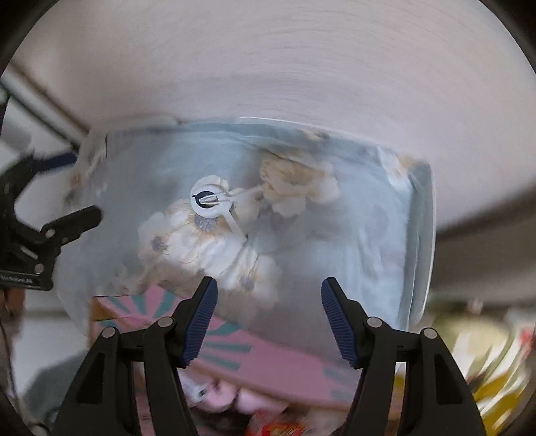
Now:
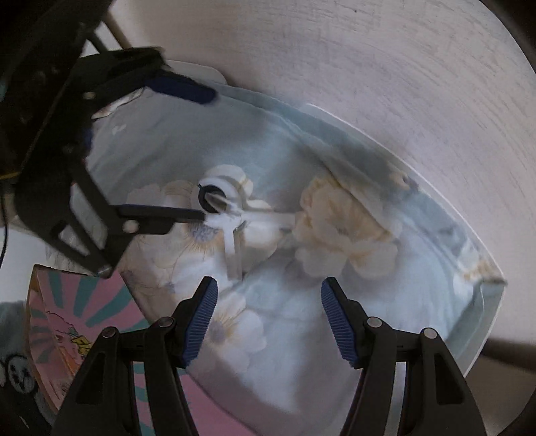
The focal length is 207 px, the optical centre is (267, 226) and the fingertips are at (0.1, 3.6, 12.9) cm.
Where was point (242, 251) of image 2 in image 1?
[239, 222]
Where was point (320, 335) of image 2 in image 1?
[313, 249]
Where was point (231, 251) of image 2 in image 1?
[233, 223]
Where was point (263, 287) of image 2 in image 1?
[262, 237]
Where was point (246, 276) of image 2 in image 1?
[249, 235]
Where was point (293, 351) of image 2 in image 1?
[301, 266]
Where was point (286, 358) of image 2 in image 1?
[299, 273]
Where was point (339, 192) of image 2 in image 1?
[282, 161]
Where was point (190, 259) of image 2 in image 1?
[207, 246]
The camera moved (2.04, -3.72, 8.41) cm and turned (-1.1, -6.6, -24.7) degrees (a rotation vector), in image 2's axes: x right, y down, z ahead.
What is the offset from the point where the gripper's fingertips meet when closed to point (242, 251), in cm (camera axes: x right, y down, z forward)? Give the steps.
In image 1: (239, 222)
Lens distortion: small
Without the rotation = (239, 222) rotated by (1.1, 6.6, 24.7) degrees = (267, 212)
Disparity in y = 212 - 251 = -39 px
Pixels from centre = 212 - 226 = -14 px
Depth = (focal length * move down - pixels from centre * move ahead) / disparity = (207 * (-3.72) - (-14) * 8.41) / (-39) = (-770.04 - (-117.74)) / (-39) = -652.3 / (-39) = 16.7 cm
Right of the camera = (x - centre x) * depth / focal length = (242 - 267) * 16.7 / 207 = -2.0 cm
Down from the camera = (y - centre y) * depth / focal length = (251 - 226) * 16.7 / 207 = 2.0 cm
From the fingertips = (right, down, depth) - fingertips = (-2.0, 2.0, 16.7) - (0.1, 3.6, 12.9) = (-2.1, -1.6, 3.8) cm
Would the fingertips close on that exact spot? no
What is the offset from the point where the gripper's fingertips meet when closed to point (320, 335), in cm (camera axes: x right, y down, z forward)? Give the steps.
In image 1: (313, 249)
Lens distortion: too large to triangulate
Estimated depth ~ 14.1 cm
Right of the camera ~ 4.1 cm
Down from the camera ~ 8.5 cm
From the fingertips = (right, down, depth) - fingertips = (4.1, 8.5, 14.1) - (0.1, 3.6, 12.9) = (4.0, 4.9, 1.2) cm
Would the fingertips close on that exact spot? no
